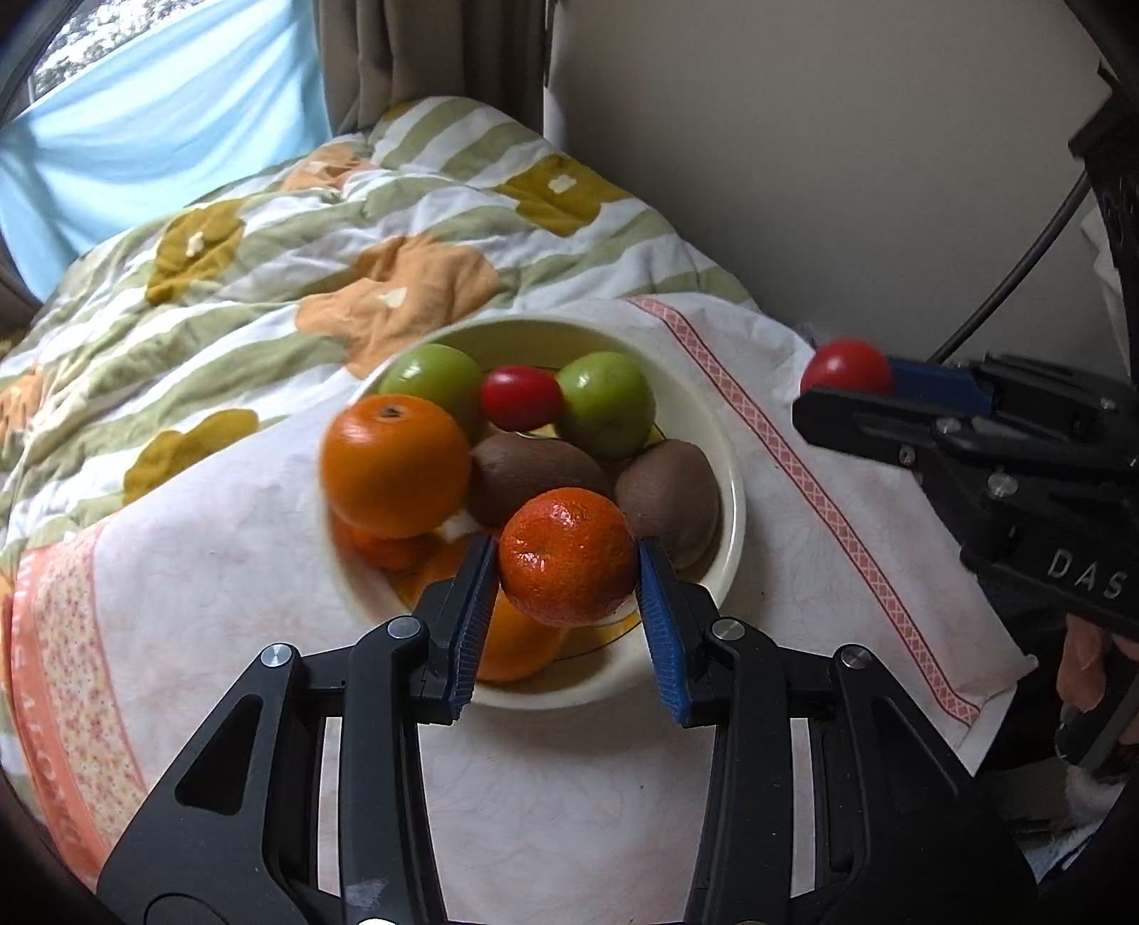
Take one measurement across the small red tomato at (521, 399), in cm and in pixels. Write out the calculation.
True span ≈ 3.6 cm
Endpoints: (480, 399), (563, 399)
Span in the image = 563 − 480 = 83 px
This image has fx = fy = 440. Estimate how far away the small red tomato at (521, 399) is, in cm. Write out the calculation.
Depth = focal length × true span / span in the image = 440 × 3.6 / 83 = 19.1 cm
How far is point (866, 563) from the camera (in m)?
0.216
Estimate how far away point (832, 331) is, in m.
0.669
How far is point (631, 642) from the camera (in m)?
0.171
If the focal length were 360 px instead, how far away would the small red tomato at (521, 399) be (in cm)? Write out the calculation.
Depth = focal length × true span / span in the image = 360 × 3.6 / 83 = 15.6 cm
